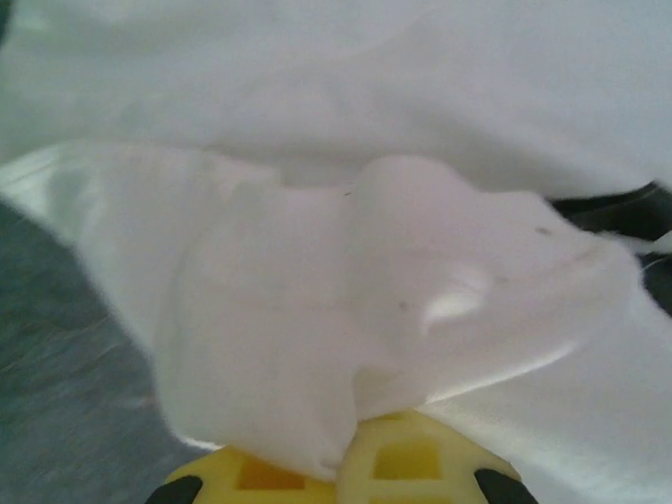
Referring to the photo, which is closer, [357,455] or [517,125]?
[357,455]

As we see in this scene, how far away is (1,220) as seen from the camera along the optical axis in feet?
0.558

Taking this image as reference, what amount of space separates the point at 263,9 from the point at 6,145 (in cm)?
11.2

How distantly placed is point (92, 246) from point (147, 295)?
0.028 meters

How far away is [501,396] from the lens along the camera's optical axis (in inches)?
4.41

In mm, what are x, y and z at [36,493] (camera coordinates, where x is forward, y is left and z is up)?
(169, 115, -93)

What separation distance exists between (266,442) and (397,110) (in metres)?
0.130

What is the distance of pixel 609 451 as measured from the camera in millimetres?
117

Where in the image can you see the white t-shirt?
[351,322]

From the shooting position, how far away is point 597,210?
5.95 inches

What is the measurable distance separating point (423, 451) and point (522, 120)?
13.6 centimetres

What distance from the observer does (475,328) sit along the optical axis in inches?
4.30

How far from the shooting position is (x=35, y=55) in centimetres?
17.0

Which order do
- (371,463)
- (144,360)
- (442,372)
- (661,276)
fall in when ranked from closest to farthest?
(371,463), (442,372), (661,276), (144,360)

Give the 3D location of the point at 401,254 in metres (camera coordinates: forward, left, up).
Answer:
(0.119, -0.017, -0.001)

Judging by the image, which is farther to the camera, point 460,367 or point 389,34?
point 389,34

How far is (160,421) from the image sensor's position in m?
0.168

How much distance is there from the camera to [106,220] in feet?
0.559
